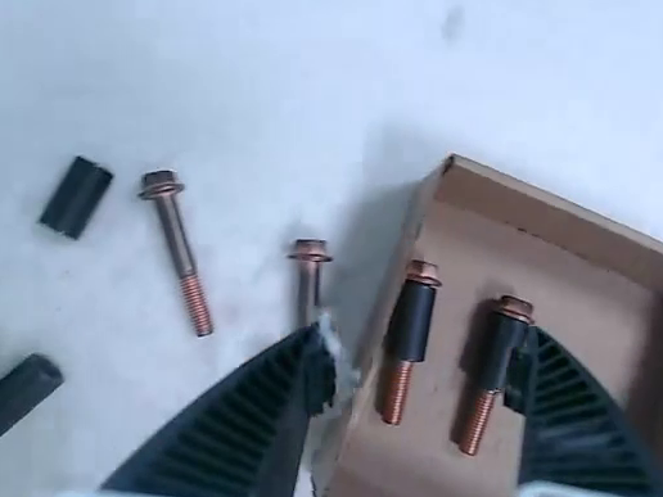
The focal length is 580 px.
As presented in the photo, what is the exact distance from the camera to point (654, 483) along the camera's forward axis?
0.259 ft

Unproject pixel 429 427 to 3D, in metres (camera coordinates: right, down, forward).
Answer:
(0.045, 0.082, 0.263)

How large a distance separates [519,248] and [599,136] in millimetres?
71

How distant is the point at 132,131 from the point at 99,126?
0.014m

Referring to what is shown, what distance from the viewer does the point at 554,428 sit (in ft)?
0.297

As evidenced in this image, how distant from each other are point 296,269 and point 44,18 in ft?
0.508

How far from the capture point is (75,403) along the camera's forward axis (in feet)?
0.846

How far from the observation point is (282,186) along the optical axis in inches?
10.52

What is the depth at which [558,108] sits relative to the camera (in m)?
0.278

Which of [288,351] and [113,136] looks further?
[113,136]

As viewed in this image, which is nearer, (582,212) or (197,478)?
(197,478)

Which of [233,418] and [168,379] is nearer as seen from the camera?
[233,418]

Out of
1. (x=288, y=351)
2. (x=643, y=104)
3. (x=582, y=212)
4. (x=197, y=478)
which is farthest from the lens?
(x=643, y=104)

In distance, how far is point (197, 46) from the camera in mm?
267

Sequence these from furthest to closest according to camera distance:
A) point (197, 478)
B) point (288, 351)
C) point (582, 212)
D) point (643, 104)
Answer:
1. point (643, 104)
2. point (582, 212)
3. point (288, 351)
4. point (197, 478)

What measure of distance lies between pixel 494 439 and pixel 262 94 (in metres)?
0.192

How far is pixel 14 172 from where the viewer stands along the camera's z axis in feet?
0.852

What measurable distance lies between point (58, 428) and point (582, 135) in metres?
0.275

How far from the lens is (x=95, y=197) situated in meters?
0.255

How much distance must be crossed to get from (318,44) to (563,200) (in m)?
0.134

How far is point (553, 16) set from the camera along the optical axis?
0.918 feet

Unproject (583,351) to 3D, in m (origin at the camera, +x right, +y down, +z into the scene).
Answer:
(0.121, 0.049, 0.271)

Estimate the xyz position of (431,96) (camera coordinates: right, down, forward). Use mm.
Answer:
(48, -72, 274)
